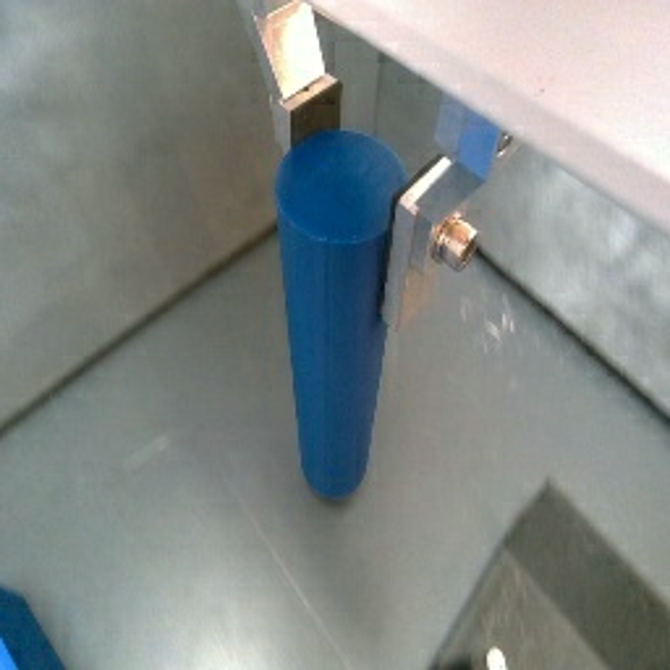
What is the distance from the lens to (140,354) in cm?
29.4

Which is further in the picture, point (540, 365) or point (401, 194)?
point (540, 365)

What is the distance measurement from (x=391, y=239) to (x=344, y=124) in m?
0.288

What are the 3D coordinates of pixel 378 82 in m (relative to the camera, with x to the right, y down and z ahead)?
(0.050, -0.186, 0.396)

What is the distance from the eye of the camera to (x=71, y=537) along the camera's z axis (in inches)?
9.26

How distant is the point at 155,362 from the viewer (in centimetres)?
29.2

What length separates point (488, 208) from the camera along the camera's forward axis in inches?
13.78

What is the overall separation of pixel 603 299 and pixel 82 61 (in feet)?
1.269

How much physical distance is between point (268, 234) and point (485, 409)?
20.6 cm

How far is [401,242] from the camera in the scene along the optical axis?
119 mm

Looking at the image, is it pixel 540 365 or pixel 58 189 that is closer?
pixel 58 189

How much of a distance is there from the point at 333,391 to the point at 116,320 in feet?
0.646

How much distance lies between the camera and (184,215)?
0.310 m

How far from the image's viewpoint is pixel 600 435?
0.288m

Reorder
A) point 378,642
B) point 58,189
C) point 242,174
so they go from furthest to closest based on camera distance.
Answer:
point 242,174 > point 58,189 > point 378,642

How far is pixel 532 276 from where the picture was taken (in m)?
0.335

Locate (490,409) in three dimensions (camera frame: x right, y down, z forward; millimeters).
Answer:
(117, 38, 292)

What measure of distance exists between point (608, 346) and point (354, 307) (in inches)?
10.49

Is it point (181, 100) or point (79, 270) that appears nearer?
point (79, 270)

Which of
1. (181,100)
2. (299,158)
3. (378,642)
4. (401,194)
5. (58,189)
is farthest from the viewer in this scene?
(181,100)

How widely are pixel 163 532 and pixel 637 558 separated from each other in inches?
11.38

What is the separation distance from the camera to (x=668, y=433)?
293 millimetres

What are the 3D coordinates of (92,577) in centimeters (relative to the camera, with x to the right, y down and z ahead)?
(-13.1, 10.0, 22.7)
